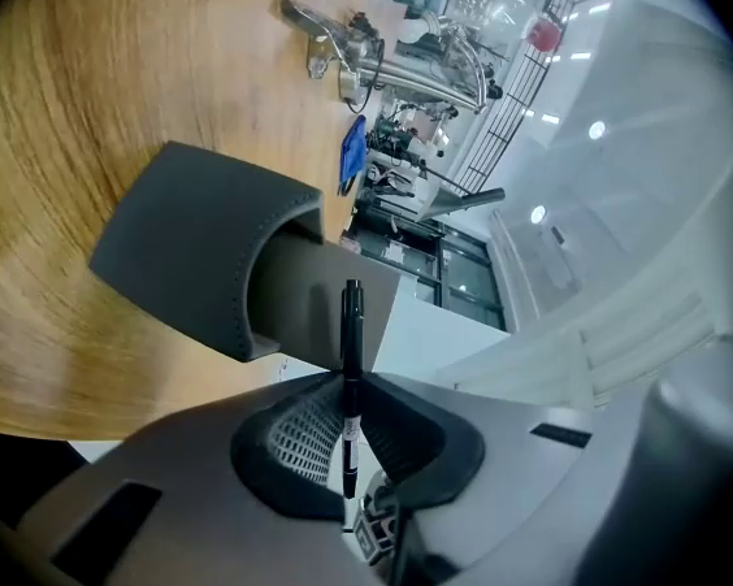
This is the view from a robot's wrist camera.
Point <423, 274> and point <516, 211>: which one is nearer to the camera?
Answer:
point <423, 274>
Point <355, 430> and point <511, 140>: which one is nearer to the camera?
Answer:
point <355, 430>
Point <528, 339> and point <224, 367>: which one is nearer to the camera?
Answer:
point <224, 367>
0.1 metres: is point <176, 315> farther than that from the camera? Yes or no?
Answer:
no
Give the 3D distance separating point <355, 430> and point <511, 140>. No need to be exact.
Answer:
6.6 metres
